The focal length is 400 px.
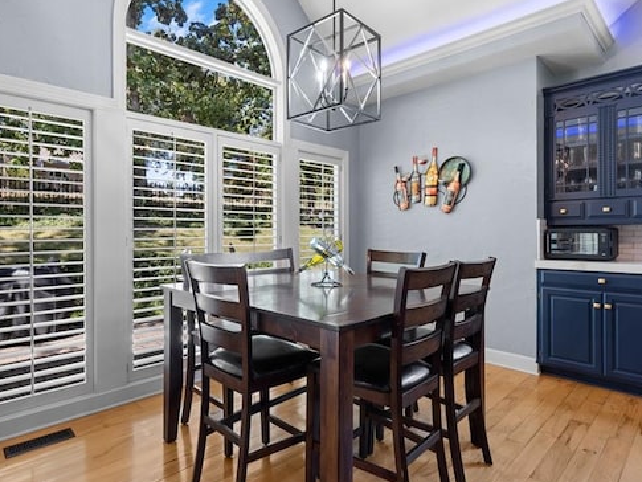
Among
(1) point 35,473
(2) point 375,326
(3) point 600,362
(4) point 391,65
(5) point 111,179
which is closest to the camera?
(2) point 375,326

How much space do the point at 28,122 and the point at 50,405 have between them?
179 centimetres

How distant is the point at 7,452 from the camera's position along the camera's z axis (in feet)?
6.94

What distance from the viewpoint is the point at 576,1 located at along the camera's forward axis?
313cm

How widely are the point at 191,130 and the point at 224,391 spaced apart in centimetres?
203

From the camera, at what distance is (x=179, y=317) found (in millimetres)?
2327

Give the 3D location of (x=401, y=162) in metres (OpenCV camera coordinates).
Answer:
(0.87, -0.87, 4.52)

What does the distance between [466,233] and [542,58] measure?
166 centimetres

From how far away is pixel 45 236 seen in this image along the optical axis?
237cm

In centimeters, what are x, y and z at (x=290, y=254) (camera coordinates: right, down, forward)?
(-24, 10, 309)

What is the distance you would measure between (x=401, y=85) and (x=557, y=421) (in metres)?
3.19

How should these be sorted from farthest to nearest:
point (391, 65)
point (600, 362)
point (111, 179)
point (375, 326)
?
point (391, 65) > point (600, 362) > point (111, 179) > point (375, 326)

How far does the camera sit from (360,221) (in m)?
4.88

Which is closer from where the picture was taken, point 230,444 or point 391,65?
point 230,444

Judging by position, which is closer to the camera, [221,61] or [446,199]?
[221,61]

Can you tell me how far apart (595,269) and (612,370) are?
761mm

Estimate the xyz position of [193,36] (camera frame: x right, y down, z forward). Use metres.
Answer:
(-1.08, -1.72, 3.25)

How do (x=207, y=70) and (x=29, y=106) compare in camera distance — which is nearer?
(x=29, y=106)

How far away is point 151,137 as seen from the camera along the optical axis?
2904mm

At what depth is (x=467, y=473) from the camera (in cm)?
217

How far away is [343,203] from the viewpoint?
15.3 ft

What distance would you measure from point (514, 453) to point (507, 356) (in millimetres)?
1624

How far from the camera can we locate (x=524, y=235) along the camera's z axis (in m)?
3.75
